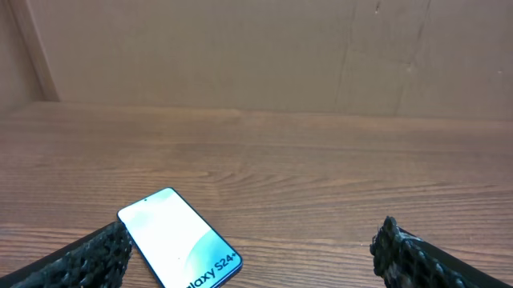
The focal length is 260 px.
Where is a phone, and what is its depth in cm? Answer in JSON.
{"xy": [193, 260], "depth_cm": 26.1}
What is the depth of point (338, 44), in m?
0.545
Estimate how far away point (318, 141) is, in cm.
49.8
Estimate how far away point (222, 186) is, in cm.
37.6
